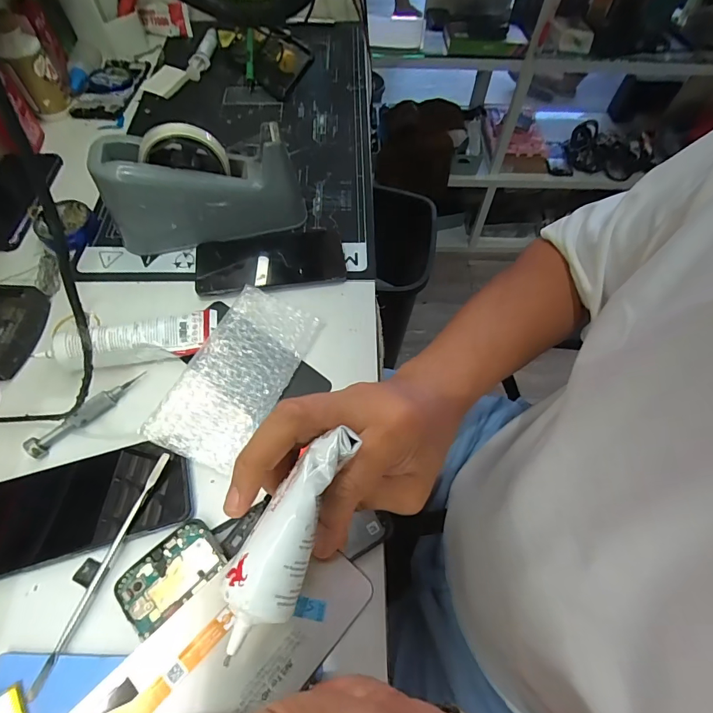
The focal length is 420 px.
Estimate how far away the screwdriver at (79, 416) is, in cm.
36.7
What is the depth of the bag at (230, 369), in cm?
38.8
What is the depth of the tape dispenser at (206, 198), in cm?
45.0
